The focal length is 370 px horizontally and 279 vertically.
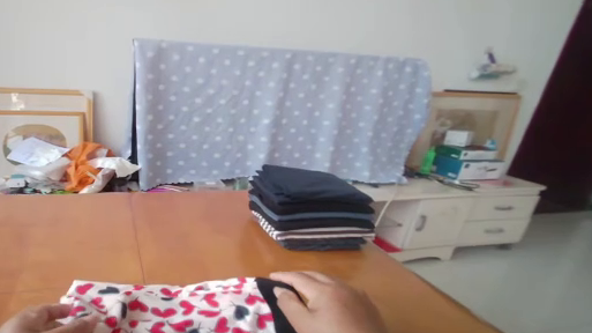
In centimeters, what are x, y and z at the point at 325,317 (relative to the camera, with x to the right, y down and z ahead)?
(2.1, 19.4, 40.1)

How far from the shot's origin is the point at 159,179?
4.627ft

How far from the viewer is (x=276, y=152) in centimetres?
164.5

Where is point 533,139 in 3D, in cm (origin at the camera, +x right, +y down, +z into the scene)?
(146.6, -25.7, 298.7)

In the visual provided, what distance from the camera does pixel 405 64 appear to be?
1.794m

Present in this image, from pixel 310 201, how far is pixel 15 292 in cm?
49.2

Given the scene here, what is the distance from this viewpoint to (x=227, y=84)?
54.57 inches

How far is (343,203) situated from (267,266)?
0.646 feet

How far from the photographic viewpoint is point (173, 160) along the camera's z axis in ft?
4.646

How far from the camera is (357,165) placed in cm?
193.3

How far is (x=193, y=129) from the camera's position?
1409mm

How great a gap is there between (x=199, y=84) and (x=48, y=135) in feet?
2.309

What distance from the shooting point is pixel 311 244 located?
2.360 ft

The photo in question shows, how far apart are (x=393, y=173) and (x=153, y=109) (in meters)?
1.254

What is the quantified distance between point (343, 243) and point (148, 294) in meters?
0.386

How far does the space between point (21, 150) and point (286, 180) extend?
1228 mm

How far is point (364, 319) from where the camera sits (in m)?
0.403

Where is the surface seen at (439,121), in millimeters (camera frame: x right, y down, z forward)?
(758, -349, 2393)
